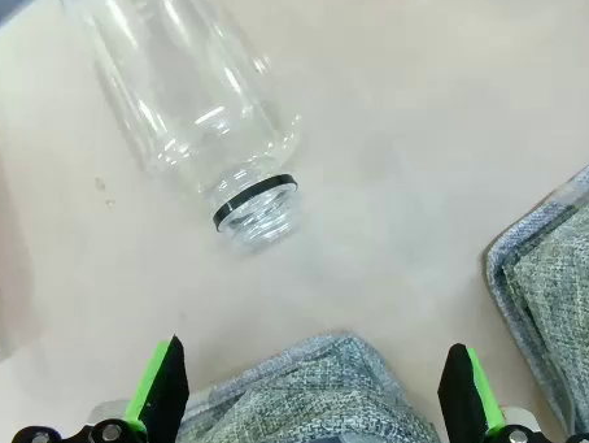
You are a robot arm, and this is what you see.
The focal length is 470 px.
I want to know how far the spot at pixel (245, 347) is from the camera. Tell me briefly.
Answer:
The camera is separated from the spot at pixel (245, 347) by 24.0 centimeters.
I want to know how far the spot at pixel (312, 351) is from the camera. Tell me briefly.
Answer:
The camera is separated from the spot at pixel (312, 351) by 23.3 centimeters.
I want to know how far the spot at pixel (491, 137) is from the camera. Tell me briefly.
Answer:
The camera is separated from the spot at pixel (491, 137) by 23.8 centimeters.
